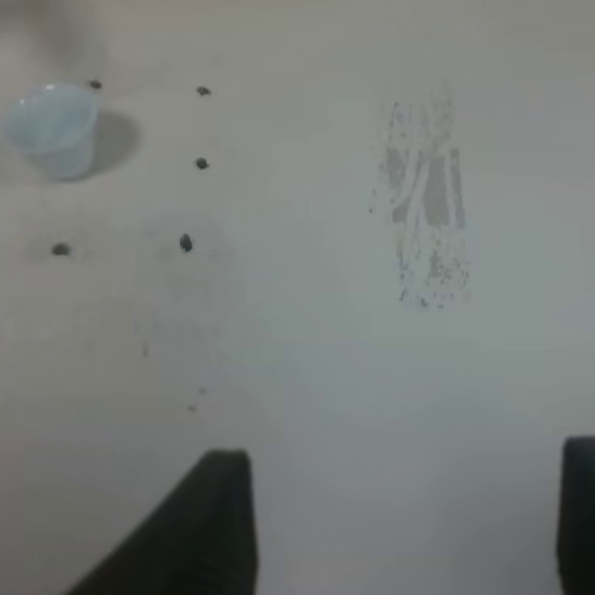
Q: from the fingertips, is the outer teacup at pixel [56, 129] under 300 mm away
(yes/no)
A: No.
